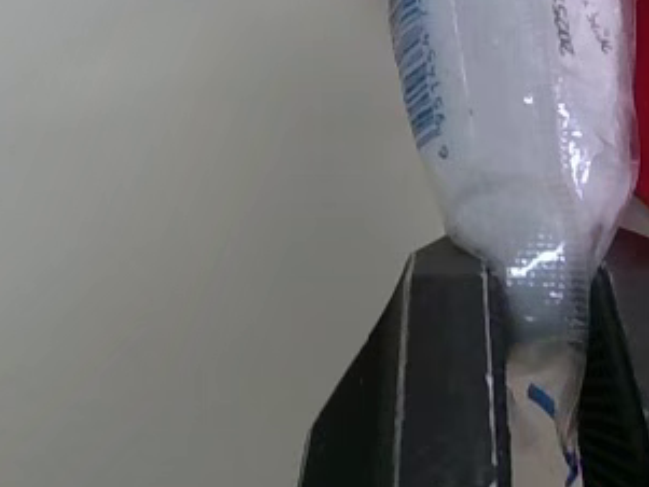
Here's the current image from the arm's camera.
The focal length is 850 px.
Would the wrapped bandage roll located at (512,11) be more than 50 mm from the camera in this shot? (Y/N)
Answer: Y.
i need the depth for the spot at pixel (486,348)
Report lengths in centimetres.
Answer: About 6.6 cm.
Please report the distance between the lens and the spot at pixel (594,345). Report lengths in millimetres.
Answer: About 74 mm.
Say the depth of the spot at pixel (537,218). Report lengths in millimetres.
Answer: About 78 mm.
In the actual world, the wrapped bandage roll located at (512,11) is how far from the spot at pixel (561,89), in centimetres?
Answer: About 0.9 cm.
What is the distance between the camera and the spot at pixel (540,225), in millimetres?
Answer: About 77 mm.
